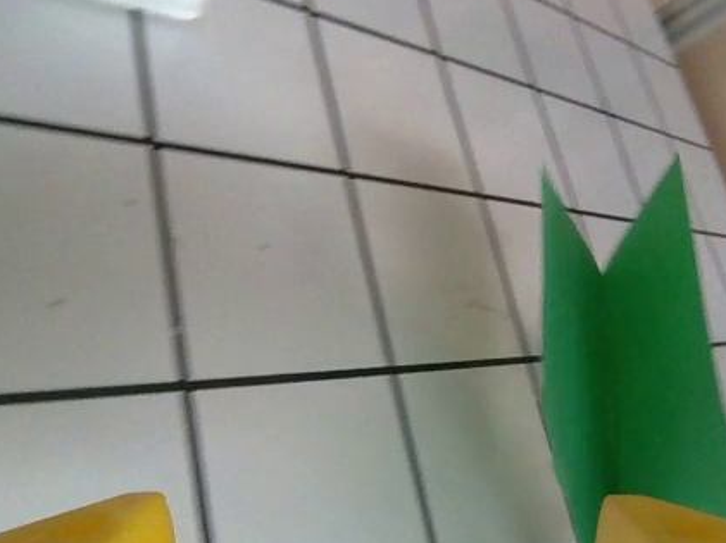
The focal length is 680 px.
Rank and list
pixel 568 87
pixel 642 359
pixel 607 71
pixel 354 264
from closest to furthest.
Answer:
pixel 642 359 < pixel 354 264 < pixel 568 87 < pixel 607 71

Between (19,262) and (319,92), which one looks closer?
(19,262)

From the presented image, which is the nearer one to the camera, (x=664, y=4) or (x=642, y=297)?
(x=642, y=297)

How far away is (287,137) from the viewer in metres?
0.32

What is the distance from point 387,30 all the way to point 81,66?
19.8cm

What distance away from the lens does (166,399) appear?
23.9 centimetres

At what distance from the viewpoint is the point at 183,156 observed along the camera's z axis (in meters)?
0.28

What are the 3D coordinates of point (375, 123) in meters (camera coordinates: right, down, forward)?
(0.007, -0.080, 0.369)

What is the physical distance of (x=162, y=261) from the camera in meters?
0.26

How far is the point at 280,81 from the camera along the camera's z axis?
336mm

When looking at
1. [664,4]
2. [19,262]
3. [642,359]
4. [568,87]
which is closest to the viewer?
[19,262]

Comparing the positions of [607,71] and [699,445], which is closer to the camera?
[699,445]

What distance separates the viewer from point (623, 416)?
0.930 ft

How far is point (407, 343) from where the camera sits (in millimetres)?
321

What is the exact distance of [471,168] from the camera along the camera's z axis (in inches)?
16.09

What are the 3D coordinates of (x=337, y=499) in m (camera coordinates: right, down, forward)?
(-0.010, 0.089, 0.266)

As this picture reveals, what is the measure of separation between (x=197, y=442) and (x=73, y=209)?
94 mm

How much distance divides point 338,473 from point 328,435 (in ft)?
0.05

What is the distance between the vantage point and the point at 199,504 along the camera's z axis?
232 millimetres

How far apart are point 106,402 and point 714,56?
771mm

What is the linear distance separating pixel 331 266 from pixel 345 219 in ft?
0.09

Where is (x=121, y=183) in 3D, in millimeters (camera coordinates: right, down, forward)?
(-92, -34, 261)

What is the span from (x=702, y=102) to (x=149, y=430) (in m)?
0.74
